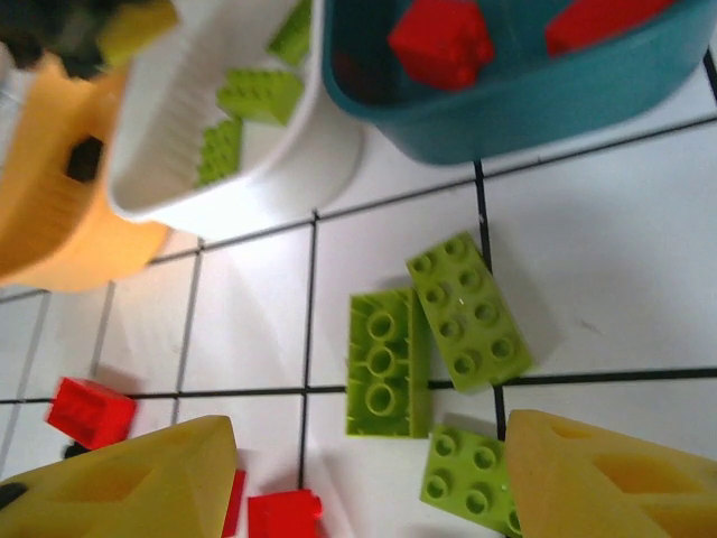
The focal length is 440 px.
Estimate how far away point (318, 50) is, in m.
0.212
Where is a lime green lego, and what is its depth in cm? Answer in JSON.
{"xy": [389, 335], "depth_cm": 19.5}
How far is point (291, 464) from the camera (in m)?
0.224
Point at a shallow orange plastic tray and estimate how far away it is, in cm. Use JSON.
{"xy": [40, 240], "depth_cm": 38.4}
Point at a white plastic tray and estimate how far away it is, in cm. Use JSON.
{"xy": [299, 165], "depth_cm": 22.0}
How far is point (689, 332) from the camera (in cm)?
15.9
